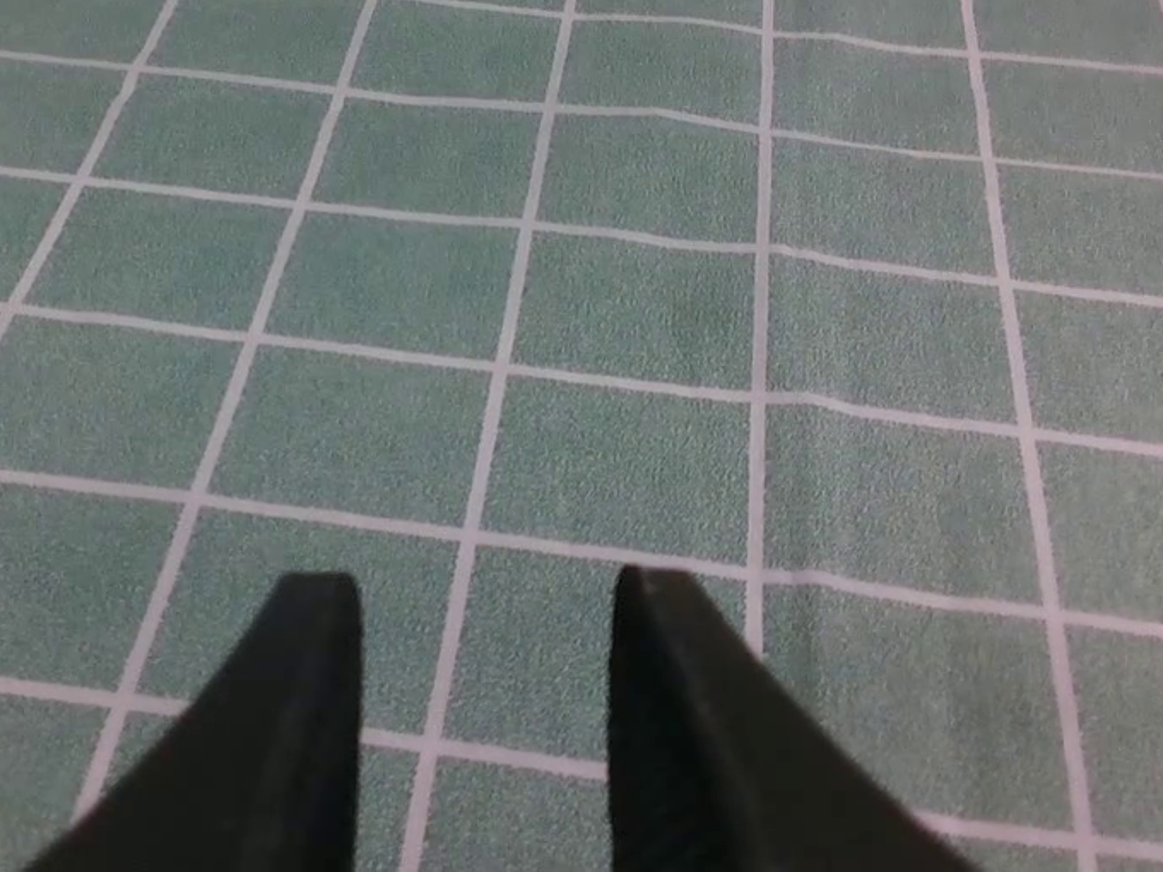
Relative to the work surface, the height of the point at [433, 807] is 0 mm.
